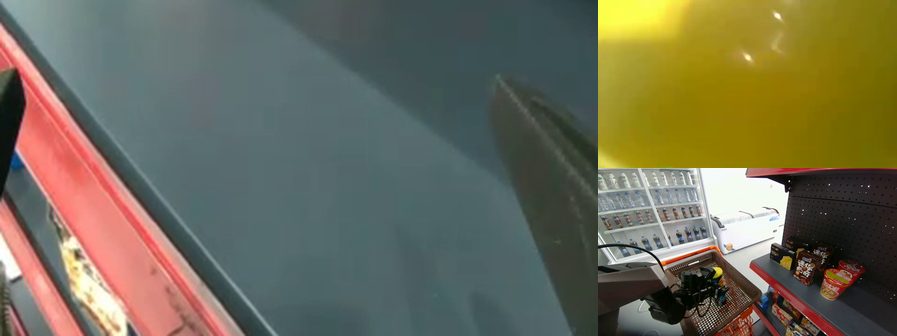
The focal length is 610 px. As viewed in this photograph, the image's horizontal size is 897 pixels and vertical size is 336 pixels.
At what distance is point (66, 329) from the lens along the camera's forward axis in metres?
0.628

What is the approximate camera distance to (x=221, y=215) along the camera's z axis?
0.857 ft

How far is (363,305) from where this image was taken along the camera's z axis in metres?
0.243

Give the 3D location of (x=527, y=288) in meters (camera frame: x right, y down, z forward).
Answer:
(0.088, 0.046, 0.257)

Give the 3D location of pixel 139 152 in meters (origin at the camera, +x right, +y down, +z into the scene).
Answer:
(-0.075, -0.007, 0.279)

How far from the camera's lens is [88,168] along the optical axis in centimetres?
27.9

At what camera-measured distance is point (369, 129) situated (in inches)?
11.89

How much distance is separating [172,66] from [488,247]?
0.579ft

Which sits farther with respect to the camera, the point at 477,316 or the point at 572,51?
the point at 572,51

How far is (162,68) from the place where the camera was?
0.317 metres

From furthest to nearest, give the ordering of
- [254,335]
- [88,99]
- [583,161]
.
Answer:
[88,99]
[254,335]
[583,161]

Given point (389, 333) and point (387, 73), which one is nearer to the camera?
point (389, 333)

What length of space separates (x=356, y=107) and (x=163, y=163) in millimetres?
101

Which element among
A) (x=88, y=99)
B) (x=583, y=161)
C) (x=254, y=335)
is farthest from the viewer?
(x=88, y=99)

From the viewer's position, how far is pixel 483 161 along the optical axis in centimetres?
29.6

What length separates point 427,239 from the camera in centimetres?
26.6

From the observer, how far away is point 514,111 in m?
0.117

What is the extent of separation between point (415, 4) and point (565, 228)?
295mm

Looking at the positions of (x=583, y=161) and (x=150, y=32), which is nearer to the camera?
(x=583, y=161)

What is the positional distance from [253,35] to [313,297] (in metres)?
0.164

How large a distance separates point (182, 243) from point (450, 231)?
0.113 metres

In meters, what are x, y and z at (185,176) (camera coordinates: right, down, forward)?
(-0.052, 0.004, 0.272)

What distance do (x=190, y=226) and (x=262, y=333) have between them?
0.054 meters
